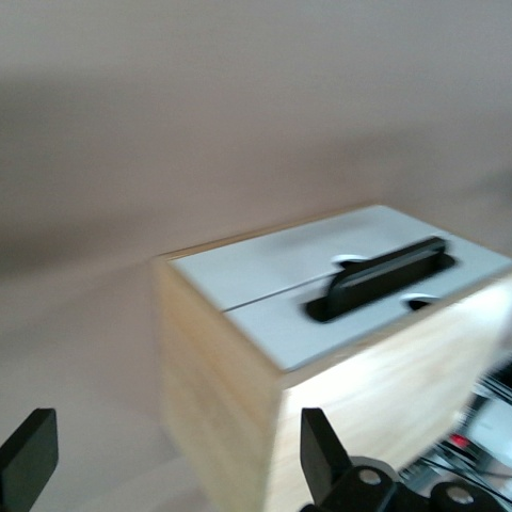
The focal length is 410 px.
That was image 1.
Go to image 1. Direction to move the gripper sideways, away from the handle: left.
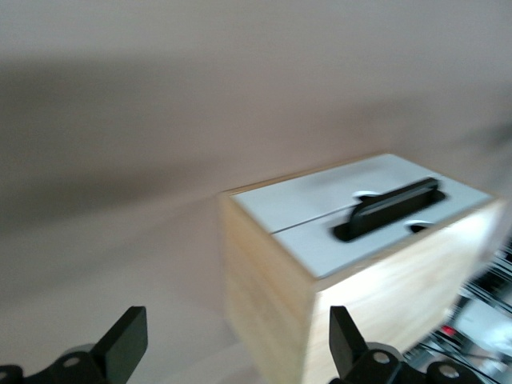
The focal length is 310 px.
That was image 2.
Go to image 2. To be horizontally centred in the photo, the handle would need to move left.
